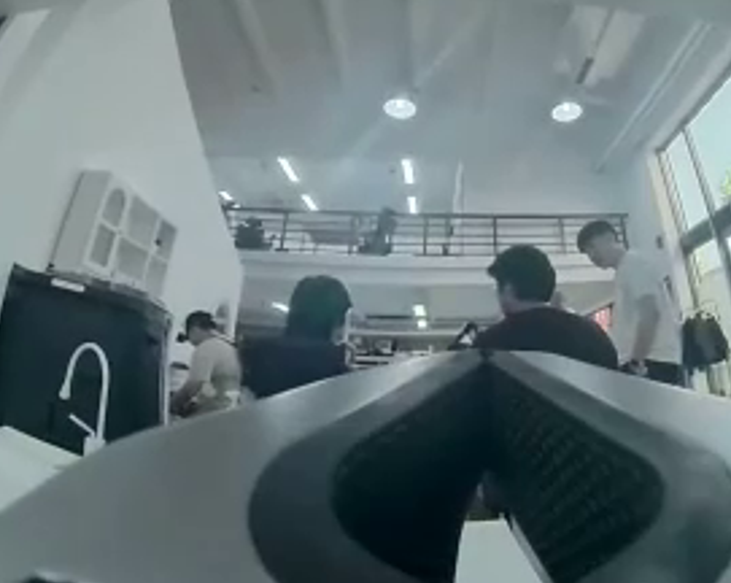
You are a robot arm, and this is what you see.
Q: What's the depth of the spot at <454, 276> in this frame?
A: 6.78m
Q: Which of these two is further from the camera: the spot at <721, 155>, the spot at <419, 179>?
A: the spot at <419, 179>
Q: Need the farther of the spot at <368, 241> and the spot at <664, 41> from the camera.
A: the spot at <368, 241>
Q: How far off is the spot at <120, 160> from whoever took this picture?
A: 2.85m
